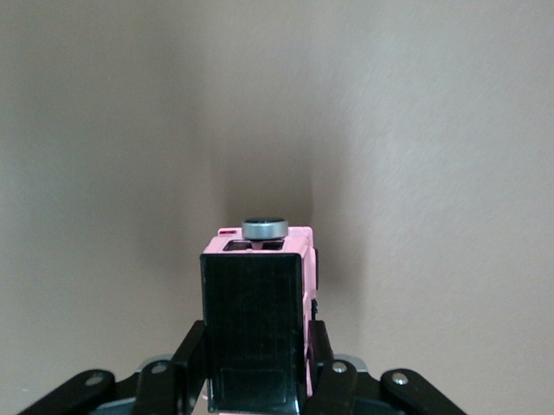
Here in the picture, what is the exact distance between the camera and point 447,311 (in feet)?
0.616

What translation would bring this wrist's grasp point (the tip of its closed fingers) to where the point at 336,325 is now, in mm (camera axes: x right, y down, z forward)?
(44, 6, 35)

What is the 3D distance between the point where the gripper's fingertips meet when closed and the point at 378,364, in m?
0.083

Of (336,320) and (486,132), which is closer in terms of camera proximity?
(486,132)

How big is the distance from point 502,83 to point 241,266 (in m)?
0.155

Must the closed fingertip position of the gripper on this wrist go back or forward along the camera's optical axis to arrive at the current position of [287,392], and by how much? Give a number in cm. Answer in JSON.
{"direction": "back", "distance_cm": 2.8}

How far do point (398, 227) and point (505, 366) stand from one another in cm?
10.1

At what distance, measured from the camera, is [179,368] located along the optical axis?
0.392ft

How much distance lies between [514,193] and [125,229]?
0.222 meters

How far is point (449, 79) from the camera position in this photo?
0.168m

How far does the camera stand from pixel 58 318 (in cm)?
22.7

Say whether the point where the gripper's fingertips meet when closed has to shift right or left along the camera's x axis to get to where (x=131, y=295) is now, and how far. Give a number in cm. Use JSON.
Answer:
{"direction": "left", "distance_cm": 8.4}

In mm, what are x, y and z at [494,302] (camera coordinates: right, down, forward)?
(119, 50, 183)

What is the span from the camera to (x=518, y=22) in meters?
0.160

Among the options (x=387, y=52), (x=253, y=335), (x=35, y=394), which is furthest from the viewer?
(x=35, y=394)

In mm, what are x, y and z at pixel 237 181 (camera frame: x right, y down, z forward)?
(-24, -17, 193)

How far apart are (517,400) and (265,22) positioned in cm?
25.3

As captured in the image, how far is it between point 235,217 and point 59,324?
0.148 meters

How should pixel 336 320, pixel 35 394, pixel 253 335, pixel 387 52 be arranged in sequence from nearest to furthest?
pixel 253 335 < pixel 387 52 < pixel 336 320 < pixel 35 394

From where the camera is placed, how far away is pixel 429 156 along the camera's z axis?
0.576 feet

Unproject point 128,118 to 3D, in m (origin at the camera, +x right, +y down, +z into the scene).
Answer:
(-0.088, -0.054, 0.195)

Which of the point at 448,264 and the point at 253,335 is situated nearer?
the point at 253,335

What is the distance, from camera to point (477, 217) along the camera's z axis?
17.7 cm

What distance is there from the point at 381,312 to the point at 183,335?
123 mm

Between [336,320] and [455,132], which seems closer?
[455,132]

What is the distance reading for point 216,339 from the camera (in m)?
0.139

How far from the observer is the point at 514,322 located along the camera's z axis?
18.4 centimetres
